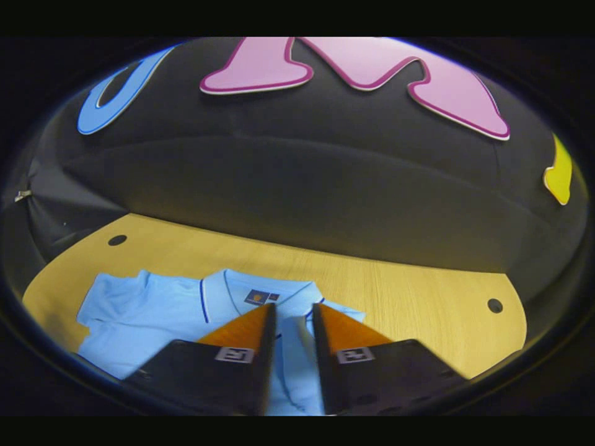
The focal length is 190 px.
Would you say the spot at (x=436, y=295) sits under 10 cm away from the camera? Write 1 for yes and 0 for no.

0

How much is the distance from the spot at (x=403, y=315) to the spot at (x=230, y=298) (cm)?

That's roughly 29 cm.

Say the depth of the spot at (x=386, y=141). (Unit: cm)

Roughly 19 cm from the viewpoint.

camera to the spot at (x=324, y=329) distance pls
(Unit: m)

The depth is 0.10 m.

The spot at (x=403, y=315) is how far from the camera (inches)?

Approximately 9 in.

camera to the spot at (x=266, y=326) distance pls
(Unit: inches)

Looks like 4 in.

